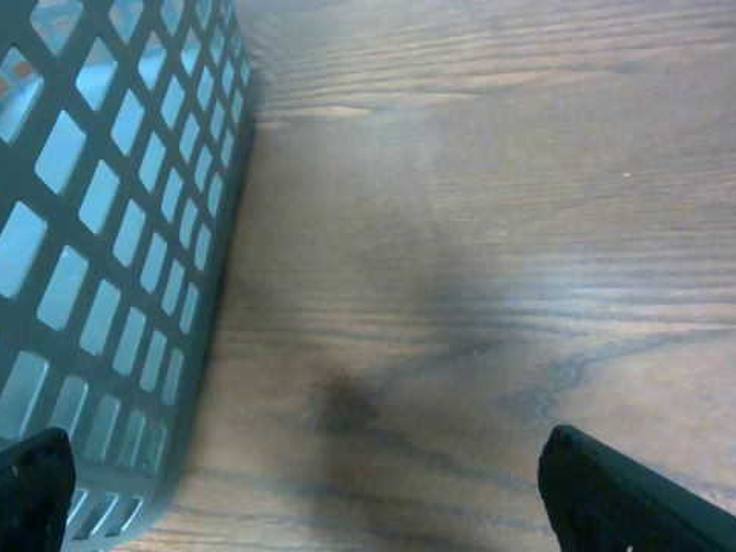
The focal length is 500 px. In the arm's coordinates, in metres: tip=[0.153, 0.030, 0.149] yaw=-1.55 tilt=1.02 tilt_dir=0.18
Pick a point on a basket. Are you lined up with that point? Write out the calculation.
Basket: pixel (31, 131)
Where the gripper would land if lowered straight down: (385, 523)
Error right in the picture ~ -0.072 m
Error up in the picture ~ 0.085 m
Picture right, in the arm's axes = (cos(yaw), sin(yaw)) = (cos(-1.55), sin(-1.55)) = (0.021, -1.000)
Picture up, in the arm's axes = (-sin(yaw), cos(yaw)) = (1.000, 0.021)
Move = error right * picture right + error up * picture up = -0.072 * (0.021, -1.000) + 0.085 * (1.000, 0.021) = (0.083, 0.074) m
New position = tip + move = (0.153, 0.030) + (0.083, 0.074) = (0.236, 0.104) m
Length of the move = sqrt(0.083**2 + 0.074**2) = 0.111 m
Lined up (within 0.02 m)? 0.111 >= 0.02, so no
